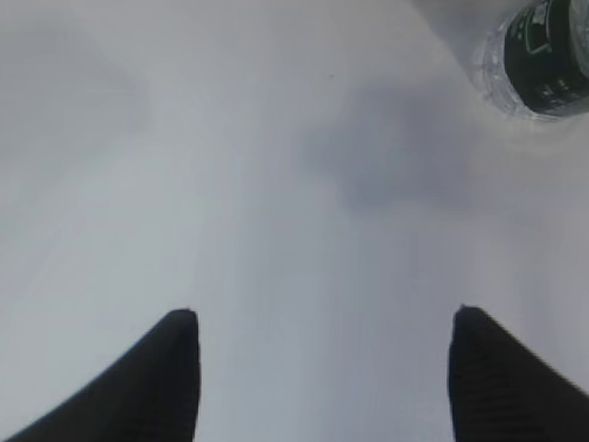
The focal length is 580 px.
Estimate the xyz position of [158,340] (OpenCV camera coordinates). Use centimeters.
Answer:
(-2.3, 2.1, 10.3)

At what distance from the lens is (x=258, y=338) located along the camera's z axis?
0.280 metres

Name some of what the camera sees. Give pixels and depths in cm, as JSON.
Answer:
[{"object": "bottle", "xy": [582, 44], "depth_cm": 21.2}]

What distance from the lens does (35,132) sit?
26.4cm

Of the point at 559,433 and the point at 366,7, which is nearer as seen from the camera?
the point at 559,433

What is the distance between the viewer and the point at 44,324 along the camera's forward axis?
0.876 feet

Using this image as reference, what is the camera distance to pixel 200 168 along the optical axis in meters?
0.274

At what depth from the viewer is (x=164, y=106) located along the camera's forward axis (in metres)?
0.271

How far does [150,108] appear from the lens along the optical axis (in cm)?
27.0

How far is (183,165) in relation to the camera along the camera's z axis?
0.273 m

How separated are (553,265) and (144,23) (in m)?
0.235

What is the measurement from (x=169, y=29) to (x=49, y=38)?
5.2cm

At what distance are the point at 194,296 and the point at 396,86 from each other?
0.141 m

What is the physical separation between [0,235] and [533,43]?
0.244m

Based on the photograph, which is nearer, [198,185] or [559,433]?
[559,433]

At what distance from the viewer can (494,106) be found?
29.3 centimetres

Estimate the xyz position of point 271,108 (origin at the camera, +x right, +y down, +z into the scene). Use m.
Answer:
(-0.011, -0.054, 0.278)
